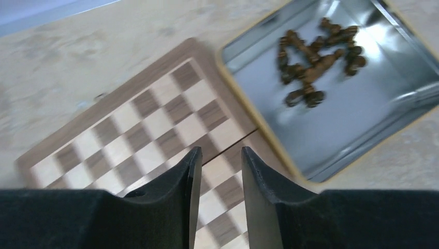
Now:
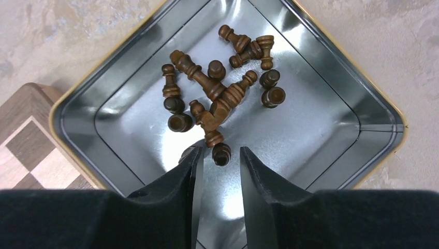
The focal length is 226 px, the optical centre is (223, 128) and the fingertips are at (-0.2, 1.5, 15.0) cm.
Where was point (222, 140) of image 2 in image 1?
[314, 91]
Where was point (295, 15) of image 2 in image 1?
[379, 11]
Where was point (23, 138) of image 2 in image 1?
[182, 70]
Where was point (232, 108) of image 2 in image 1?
[324, 70]
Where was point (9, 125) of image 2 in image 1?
[175, 61]
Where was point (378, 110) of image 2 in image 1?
[436, 81]
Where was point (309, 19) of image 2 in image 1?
[392, 12]
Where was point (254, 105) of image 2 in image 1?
[337, 73]
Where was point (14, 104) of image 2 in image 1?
[181, 49]
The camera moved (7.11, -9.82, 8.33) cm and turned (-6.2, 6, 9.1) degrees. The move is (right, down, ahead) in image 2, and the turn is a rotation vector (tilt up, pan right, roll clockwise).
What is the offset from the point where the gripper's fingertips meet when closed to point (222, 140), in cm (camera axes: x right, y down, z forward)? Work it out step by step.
Match in image 1: (314, 91)
Lens distortion: small
Without the rotation = (314, 91) rotated by (6.2, -6, -9.1) degrees = (281, 55)
Shift in y = 55 − 140 = -85 px
Pixels from centre = 55 − 128 = -73 px
Depth = (focal length × move down − pixels from centre × move ahead) / shift = (226 × (-9.82) − (-73) × 8.33) / (-85) = (-2219.32 − (-608.09)) / (-85) = -1611.23 / (-85) = 19.0 cm
Right of the camera = (x − centre x) × depth / focal length = (222 − 223) × 19.0 / 226 = -0.1 cm
Down from the camera = (y − centre y) × depth / focal length = (140 − 128) × 19.0 / 226 = 1.0 cm
Offset = (right, down, depth) − fingertips = (-0.1, 1.0, 19.0) − (-0.2, 1.5, 15.0) = (0.1, -0.5, 4.0) cm
Is that point where the fingertips would close? no
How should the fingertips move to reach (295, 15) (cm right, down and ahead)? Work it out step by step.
Match in image 1: (379, 11)
Lens distortion: small
Without the rotation = (379, 11) rotated by (6.2, -6, -9.1) degrees = (334, -36)
Shift in y = -36 − 15 = -51 px
Pixels from centre = -36 − 128 = -164 px
Depth = (focal length × move down − pixels from centre × move ahead) / shift = (226 × (-9.82) − (-164) × 8.33) / (-51) = (-2219.32 − (-1366.12)) / (-51) = -853.2 / (-51) = 16.7 cm
Right of the camera = (x − centre x) × depth / focal length = (295 − 223) × 16.7 / 226 = 5.3 cm
Down from the camera = (y − centre y) × depth / focal length = (15 − 128) × 16.7 / 226 = -8.3 cm
Offset = (right, down, depth) − fingertips = (5.3, -8.3, 16.7) − (-0.2, 1.5, 15.0) = (5.5, -9.8, 1.7) cm
Is that point where the fingertips would close? no
